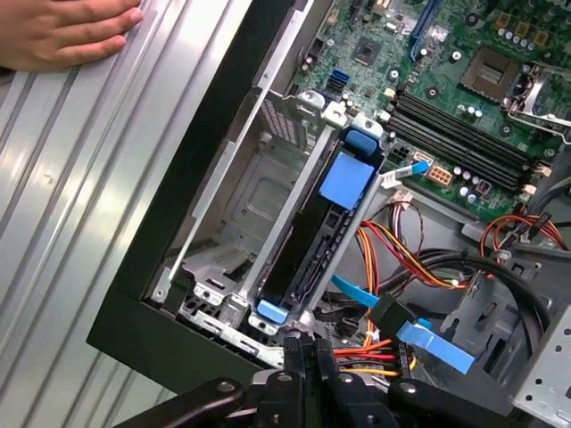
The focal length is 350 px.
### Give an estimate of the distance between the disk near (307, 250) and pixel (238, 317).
approximately 5.6 cm

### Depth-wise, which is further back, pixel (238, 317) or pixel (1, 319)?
pixel (1, 319)

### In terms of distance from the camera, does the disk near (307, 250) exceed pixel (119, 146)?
no

